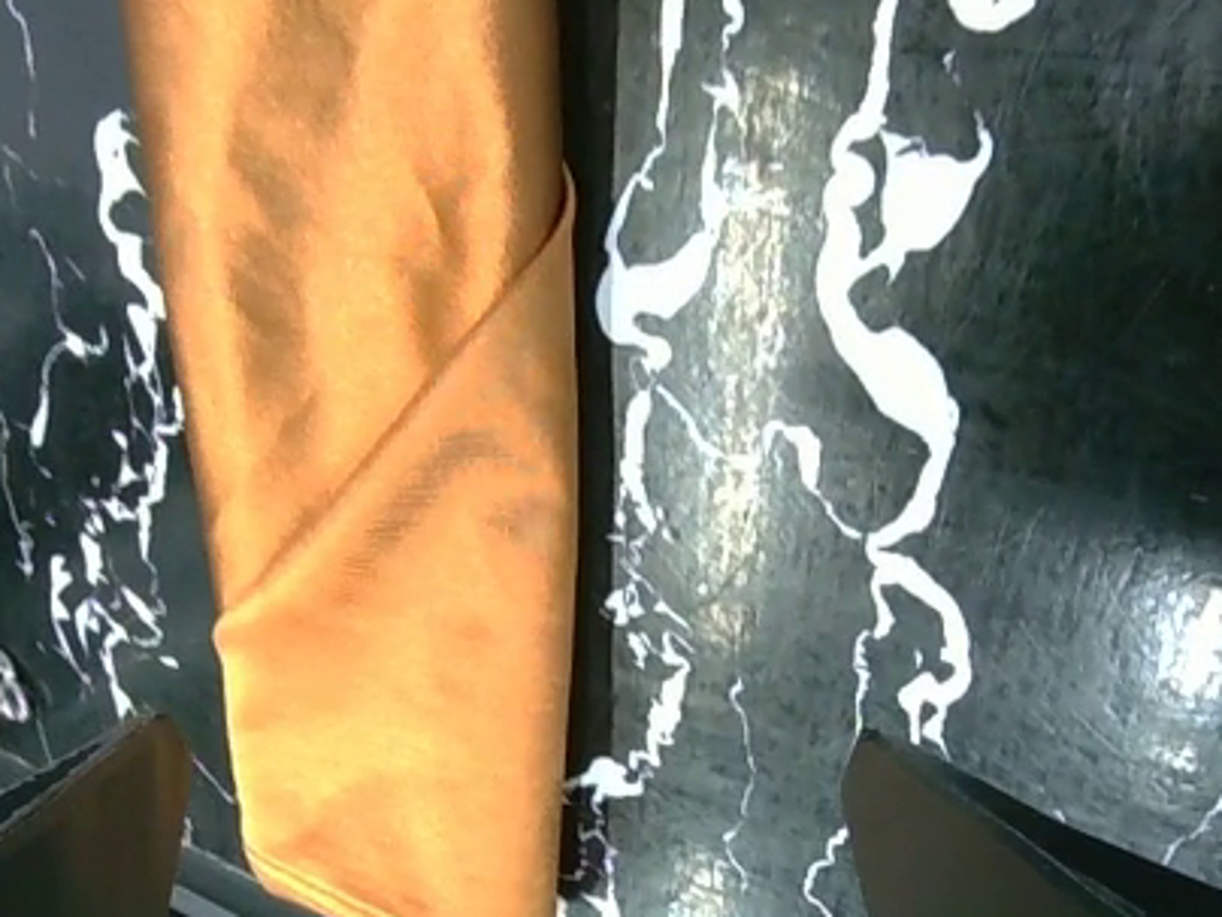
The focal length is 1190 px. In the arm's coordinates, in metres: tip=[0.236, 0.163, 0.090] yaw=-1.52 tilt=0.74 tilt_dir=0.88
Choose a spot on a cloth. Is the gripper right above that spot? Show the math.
Cloth: pixel (340, 19)
Where the gripper would land: (759, 560)
Gap right in the picture ~ -0.070 m
Gap up in the picture ~ 0.089 m
Picture right, in the arm's axes = (cos(yaw), sin(yaw)) = (cos(-1.52), sin(-1.52)) = (0.051, -0.999)
Picture up, in the arm's axes = (-sin(yaw), cos(yaw)) = (0.999, 0.051)
Move = gap right * picture right + gap up * picture up = -0.070 * (0.051, -0.999) + 0.089 * (0.999, 0.051) = (0.085, 0.074) m
New position = tip + move = (0.236, 0.163) + (0.085, 0.074) = (0.321, 0.237) m
Distance to move = sqrt(0.085**2 + 0.074**2) = 0.113 m
Lined up (within 0.02 m)? 0.113 >= 0.02, so no
